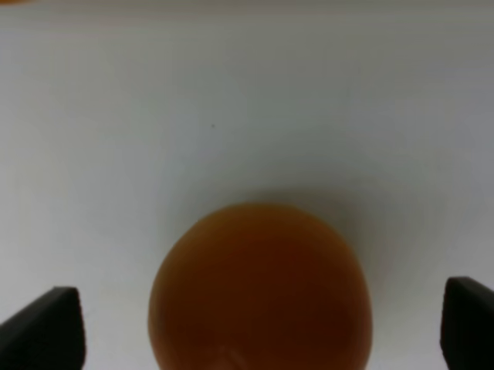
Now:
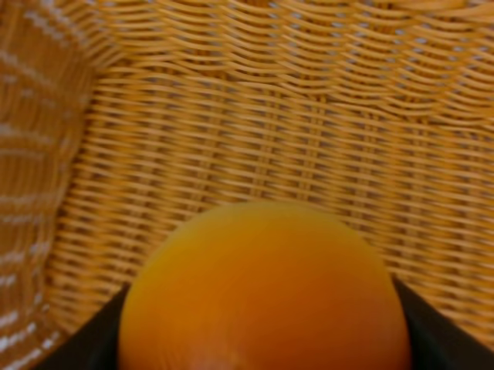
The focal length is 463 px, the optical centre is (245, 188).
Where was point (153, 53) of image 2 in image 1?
out of view
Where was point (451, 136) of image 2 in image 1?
out of view
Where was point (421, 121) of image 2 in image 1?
out of view
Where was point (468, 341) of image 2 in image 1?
on the gripper
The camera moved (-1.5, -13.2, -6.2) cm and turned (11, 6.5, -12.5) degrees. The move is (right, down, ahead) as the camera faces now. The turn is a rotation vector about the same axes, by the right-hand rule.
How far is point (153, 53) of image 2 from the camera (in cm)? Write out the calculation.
In image 1: out of view, so can't triangulate
Estimated depth ≈ 22.9 cm
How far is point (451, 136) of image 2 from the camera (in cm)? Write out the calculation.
In image 1: out of view, so can't triangulate
Estimated depth ≈ 24.2 cm
